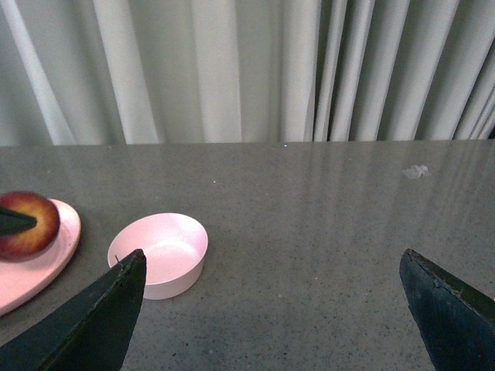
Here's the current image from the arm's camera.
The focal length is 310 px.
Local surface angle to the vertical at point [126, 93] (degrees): 9
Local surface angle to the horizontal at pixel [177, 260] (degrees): 2
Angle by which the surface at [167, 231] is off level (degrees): 72
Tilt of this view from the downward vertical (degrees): 58
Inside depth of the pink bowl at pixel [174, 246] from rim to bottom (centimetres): 4
